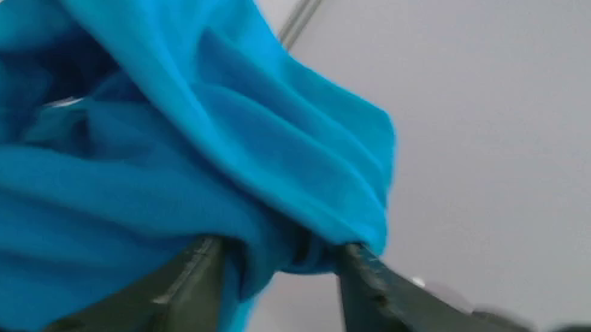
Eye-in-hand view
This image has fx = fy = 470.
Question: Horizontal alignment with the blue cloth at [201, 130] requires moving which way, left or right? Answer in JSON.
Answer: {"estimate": "left"}

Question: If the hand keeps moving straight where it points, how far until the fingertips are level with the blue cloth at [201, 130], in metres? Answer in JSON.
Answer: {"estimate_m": 0.011}

